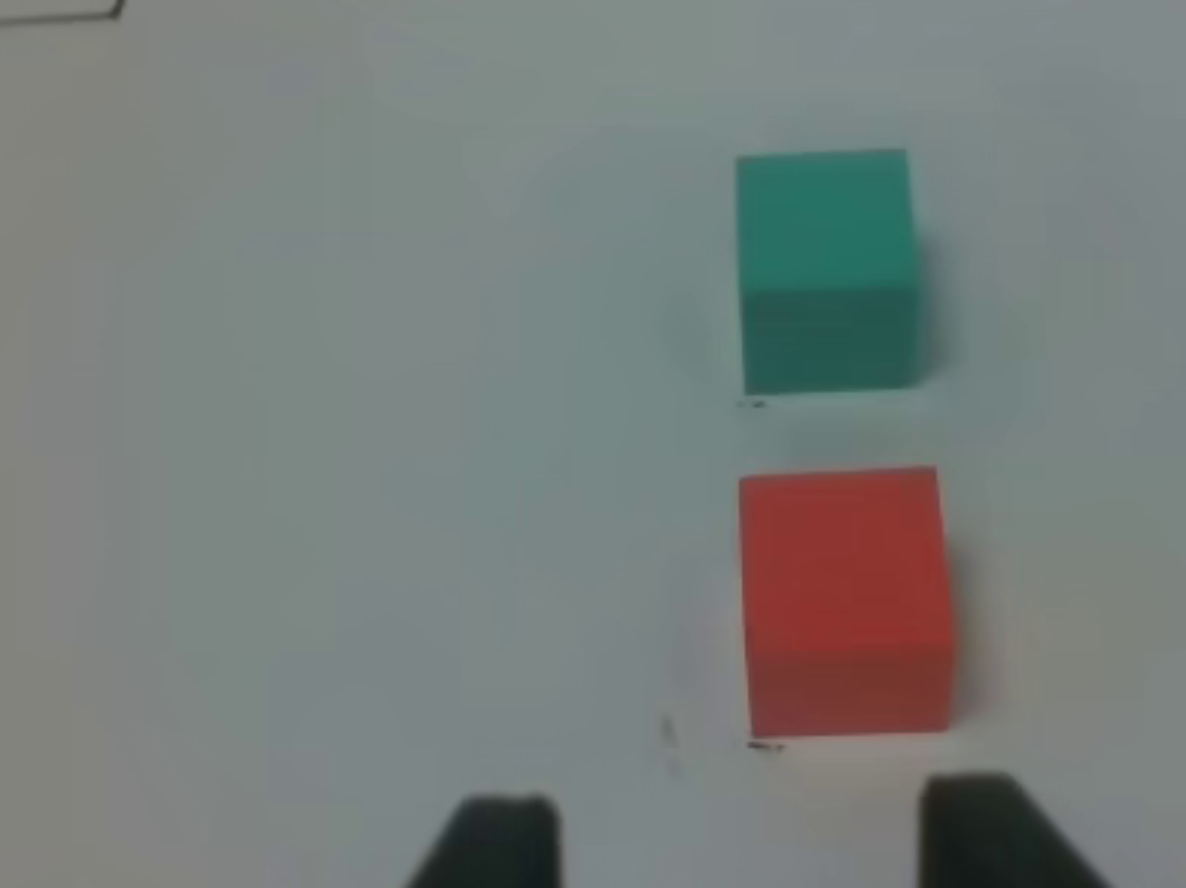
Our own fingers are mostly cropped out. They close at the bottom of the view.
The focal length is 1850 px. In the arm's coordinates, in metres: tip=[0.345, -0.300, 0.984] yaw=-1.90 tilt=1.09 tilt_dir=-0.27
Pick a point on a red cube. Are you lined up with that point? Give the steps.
Red cube: at (840, 600)
Where the gripper would land if lowered straight down: below the image
Offset right in the image ~ 0.020 m
Offset up in the image ~ 0.141 m
Image right, in the arm's axes = (cos(yaw), sin(yaw)) = (cos(-1.90), sin(-1.90)) = (-0.323, -0.946)
Image up, in the arm's axes = (-sin(yaw), cos(yaw)) = (0.946, -0.323)
Move = offset right * image right + offset up * image up = 0.020 * (-0.323, -0.946) + 0.141 * (0.946, -0.323) = (0.127, -0.064) m
Goal = tip + move = (0.345, -0.300) + (0.127, -0.064) = (0.472, -0.364) m
Distance to move = sqrt(0.127**2 + (-0.064)**2) = 0.142 m
Lined up (within 0.02 m)? 0.142 >= 0.02, so no
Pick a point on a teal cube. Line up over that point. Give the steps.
Teal cube: at (828, 272)
Where the gripper would land if lowered straight down: below the image
Offset right in the image ~ 0.023 m
Offset up in the image ~ 0.221 m
Image right, in the arm's axes = (cos(yaw), sin(yaw)) = (cos(-1.90), sin(-1.90)) = (-0.323, -0.946)
Image up, in the arm's axes = (-sin(yaw), cos(yaw)) = (0.946, -0.323)
Move = offset right * image right + offset up * image up = 0.023 * (-0.323, -0.946) + 0.221 * (0.946, -0.323) = (0.202, -0.093) m
Goal = tip + move = (0.345, -0.300) + (0.202, -0.093) = (0.547, -0.393) m
Distance to move = sqrt(0.202**2 + (-0.093)**2) = 0.222 m
Already lined up (within 0.02 m)? 0.222 >= 0.02, so no
